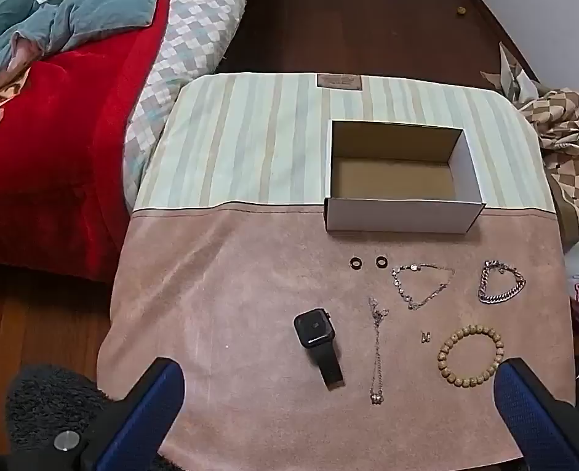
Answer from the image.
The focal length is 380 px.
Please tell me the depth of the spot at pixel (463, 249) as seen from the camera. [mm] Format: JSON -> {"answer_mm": 435}
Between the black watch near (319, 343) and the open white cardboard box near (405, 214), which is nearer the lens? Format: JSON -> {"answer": "black watch"}
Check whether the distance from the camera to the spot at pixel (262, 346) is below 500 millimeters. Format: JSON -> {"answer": true}
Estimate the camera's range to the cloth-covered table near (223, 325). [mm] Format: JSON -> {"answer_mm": 410}
